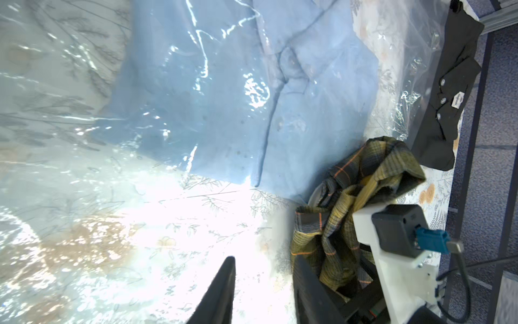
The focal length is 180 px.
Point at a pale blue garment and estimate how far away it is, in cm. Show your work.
Position in the image: (279, 96)
Edges: (128, 49), (369, 112)
Apparent size = √((369 − 128)² + (112 − 49)²) = 249 px
Real size ≈ 30.8 cm
Distance from the camera = focal length × real size ÷ apparent size = 180 × 30.8 ÷ 249 = 22.3 cm
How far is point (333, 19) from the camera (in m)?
0.233
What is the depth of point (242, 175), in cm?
19.5
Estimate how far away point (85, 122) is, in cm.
13.1
